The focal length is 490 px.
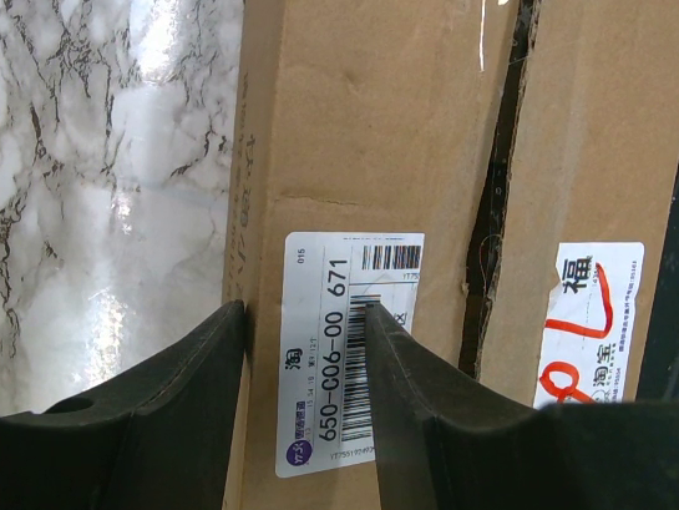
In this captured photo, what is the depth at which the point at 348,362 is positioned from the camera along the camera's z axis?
14.4cm

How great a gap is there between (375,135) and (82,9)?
0.14 metres

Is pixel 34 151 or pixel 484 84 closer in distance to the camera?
pixel 484 84

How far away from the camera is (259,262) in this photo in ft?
0.43

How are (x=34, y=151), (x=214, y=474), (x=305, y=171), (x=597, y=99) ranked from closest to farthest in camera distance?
(x=214, y=474) → (x=305, y=171) → (x=597, y=99) → (x=34, y=151)

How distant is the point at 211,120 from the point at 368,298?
11.8 centimetres

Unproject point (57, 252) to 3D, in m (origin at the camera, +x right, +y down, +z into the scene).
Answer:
(-0.119, -0.001, 0.201)

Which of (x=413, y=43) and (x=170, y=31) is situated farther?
(x=170, y=31)

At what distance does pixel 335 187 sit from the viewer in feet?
0.44

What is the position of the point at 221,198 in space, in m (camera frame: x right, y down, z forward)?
(-0.053, -0.025, 0.218)

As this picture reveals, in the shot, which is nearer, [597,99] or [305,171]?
[305,171]

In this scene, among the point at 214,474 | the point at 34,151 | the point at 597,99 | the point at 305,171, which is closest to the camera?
the point at 214,474

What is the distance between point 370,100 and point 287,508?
12.1 cm

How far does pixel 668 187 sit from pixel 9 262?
9.97 inches

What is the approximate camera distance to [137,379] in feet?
0.28

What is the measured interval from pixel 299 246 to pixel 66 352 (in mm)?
138

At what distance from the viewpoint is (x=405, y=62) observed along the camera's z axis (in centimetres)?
13.6

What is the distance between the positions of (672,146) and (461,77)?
84 millimetres

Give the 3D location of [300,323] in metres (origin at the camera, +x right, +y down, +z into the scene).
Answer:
(-0.011, 0.019, 0.137)

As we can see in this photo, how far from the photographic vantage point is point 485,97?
0.14m

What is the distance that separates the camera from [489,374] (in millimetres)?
157

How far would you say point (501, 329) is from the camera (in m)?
0.16

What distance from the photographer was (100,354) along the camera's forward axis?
0.21 m
